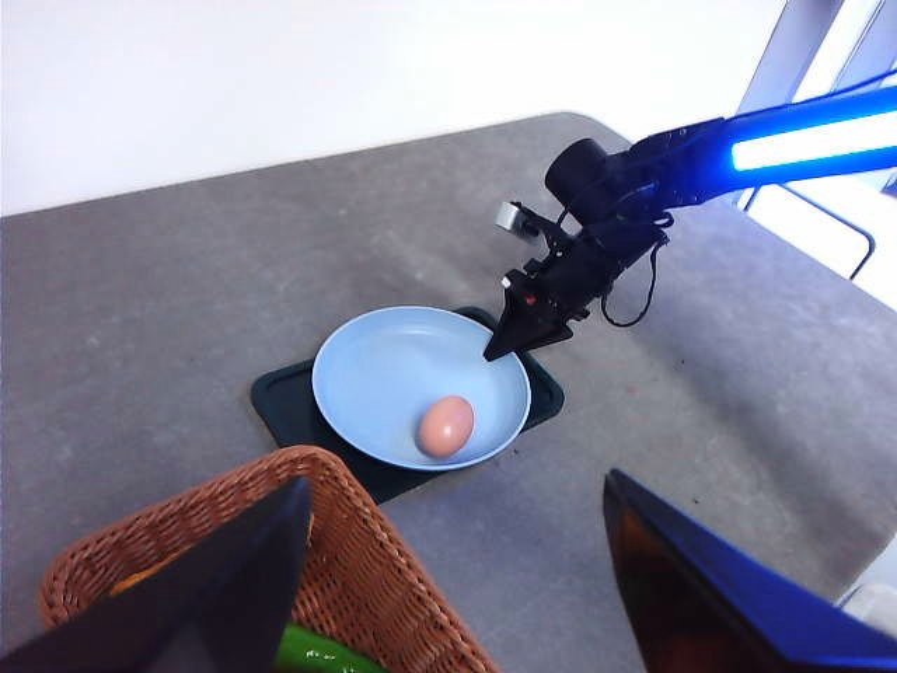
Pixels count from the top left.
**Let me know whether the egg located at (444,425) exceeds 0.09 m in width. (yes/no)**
no

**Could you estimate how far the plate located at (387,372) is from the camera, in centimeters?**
about 62.8 cm

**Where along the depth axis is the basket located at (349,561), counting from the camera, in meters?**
about 0.457 m

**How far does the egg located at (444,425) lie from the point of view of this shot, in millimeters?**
about 559 mm

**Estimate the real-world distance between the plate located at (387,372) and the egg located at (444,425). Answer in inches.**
about 4.0 in

